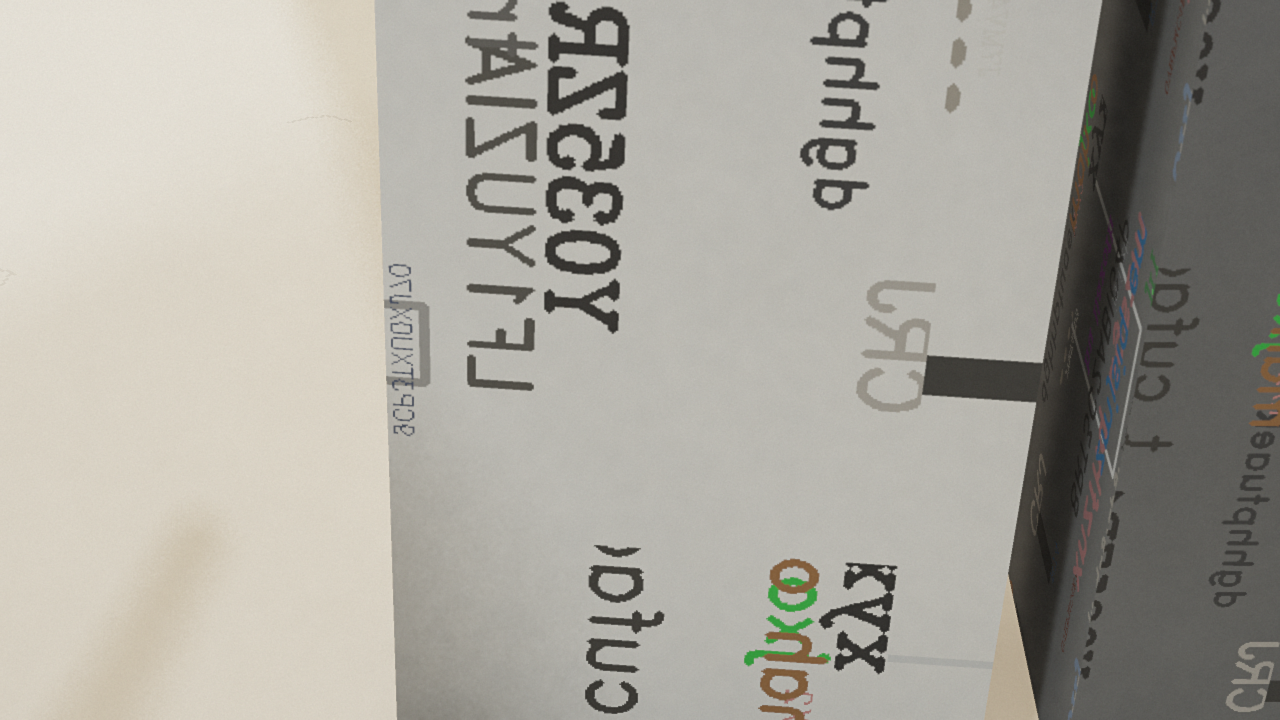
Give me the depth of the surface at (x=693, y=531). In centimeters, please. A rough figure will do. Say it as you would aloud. thirty-nine centimetres
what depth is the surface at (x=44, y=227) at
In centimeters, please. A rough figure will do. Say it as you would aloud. fifty-three centimetres
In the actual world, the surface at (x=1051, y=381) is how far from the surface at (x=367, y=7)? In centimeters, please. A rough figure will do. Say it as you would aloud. twenty-five centimetres
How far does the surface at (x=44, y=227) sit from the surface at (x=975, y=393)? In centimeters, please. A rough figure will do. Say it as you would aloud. twenty-four centimetres
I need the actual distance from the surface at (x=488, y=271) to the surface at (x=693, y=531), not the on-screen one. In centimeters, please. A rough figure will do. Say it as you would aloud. six centimetres
